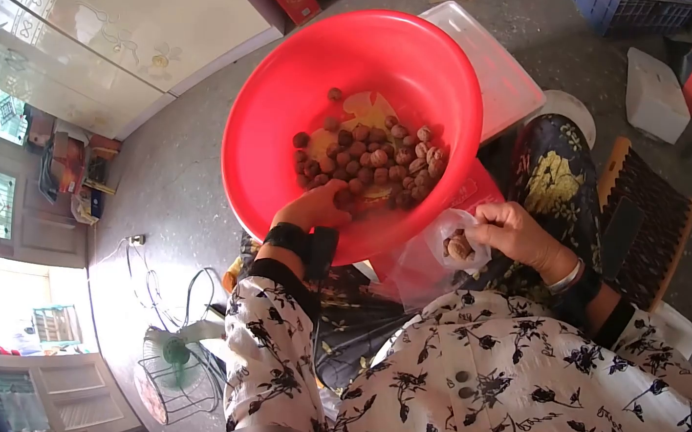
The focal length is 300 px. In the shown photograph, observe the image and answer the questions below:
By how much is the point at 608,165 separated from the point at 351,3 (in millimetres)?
1242

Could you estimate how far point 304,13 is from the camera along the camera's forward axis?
1.17 metres

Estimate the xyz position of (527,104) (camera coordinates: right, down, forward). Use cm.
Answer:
(36.2, -22.6, 49.9)

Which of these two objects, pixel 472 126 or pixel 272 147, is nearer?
pixel 472 126

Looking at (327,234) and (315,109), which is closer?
(327,234)

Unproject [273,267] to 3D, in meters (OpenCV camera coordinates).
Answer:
(-0.096, 0.067, 0.383)

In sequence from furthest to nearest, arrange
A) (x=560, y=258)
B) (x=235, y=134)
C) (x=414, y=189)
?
(x=235, y=134) → (x=414, y=189) → (x=560, y=258)

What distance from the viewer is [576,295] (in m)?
0.28

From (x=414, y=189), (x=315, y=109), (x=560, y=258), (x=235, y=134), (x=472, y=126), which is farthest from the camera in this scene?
(x=315, y=109)

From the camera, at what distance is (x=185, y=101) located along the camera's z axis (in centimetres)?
150.5

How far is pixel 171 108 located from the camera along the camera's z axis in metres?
1.55

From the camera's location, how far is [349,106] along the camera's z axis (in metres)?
0.66

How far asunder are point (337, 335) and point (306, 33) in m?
0.59

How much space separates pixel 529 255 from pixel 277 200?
45.7 cm

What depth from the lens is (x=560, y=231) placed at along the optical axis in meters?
0.34

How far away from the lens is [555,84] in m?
0.75

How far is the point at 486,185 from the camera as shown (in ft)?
1.67

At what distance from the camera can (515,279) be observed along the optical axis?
385 mm

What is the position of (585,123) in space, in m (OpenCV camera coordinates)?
(0.641, -0.250, 0.599)

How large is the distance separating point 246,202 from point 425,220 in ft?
1.09

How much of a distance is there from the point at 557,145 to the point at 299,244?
396 mm

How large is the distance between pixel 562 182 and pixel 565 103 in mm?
459
